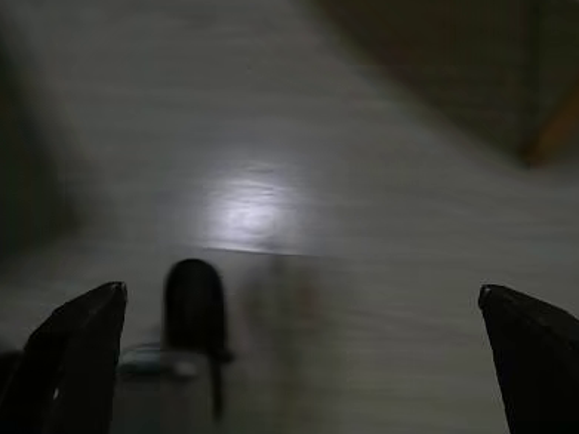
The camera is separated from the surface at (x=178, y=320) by 669 mm.
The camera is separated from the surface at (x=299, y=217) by 684 mm.
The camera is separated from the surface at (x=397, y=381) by 659 mm.
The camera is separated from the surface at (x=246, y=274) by 675 mm.
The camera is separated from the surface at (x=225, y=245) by 682 mm.
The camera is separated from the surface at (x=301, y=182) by 692 mm.
